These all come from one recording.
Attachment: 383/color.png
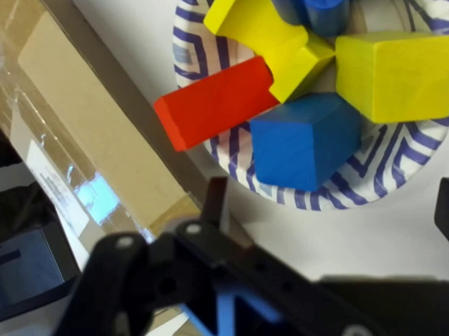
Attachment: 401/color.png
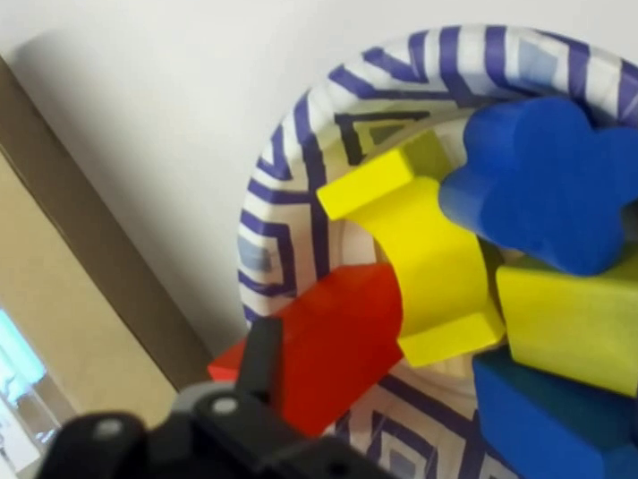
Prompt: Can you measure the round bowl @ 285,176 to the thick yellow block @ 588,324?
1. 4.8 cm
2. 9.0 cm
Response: 2.

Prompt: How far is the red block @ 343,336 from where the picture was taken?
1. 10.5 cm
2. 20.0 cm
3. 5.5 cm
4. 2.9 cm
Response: 2.

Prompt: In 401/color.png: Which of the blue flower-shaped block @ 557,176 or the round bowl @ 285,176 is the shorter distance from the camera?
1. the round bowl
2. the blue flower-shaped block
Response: 2.

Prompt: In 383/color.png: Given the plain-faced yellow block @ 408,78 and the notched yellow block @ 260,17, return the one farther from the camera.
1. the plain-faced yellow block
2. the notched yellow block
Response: 2.

